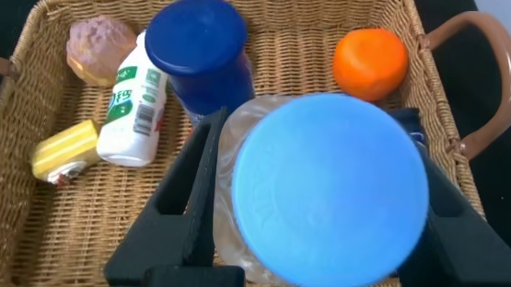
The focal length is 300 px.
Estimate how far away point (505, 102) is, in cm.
19.8
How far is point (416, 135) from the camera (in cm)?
26.7
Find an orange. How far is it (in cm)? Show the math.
Location: (370, 63)
Opposite edges: (333, 64), (407, 64)
Apparent size = 407 − 333 = 74 px
True size ≈ 7.2 cm
Depth = focal length × true size ÷ apparent size = 300 × 7.2 ÷ 74 = 29.2 cm
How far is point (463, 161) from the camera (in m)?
0.232
